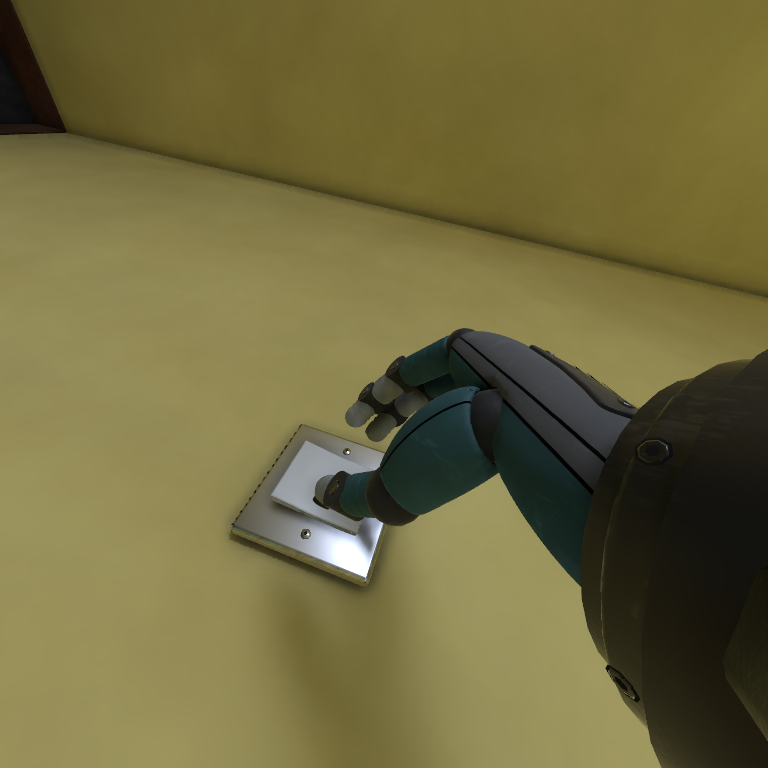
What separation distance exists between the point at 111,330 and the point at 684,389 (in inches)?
15.98

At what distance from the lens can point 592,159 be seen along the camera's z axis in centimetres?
60.7

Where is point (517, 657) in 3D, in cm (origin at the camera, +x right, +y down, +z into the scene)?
(6.9, 14.1, 16.3)

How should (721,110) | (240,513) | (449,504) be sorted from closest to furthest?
1. (240,513)
2. (449,504)
3. (721,110)

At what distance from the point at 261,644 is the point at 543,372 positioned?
0.180 meters

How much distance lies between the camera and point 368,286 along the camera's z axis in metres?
0.449

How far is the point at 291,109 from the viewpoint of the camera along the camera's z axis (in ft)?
2.309

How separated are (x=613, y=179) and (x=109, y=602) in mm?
899

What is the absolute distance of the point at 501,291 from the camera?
1.634 feet

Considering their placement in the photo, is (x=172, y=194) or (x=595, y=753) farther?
(x=172, y=194)

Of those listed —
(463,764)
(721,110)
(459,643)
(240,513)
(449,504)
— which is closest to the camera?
(463,764)

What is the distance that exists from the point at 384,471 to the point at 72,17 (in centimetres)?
128.1

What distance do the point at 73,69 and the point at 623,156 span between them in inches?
50.79

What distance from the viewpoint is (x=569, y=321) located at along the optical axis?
45.3 centimetres

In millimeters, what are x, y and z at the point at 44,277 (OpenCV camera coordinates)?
(-383, -120, 357)

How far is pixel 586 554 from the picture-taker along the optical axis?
46 mm

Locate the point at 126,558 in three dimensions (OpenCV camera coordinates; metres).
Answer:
(-0.140, 0.095, 0.171)

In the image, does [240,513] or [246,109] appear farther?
[246,109]

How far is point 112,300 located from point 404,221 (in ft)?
1.865

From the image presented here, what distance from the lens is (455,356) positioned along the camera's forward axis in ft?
0.341

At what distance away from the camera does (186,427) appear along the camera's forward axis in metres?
0.237

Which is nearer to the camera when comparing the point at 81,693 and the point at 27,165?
the point at 81,693

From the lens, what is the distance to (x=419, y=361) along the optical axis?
0.134 meters
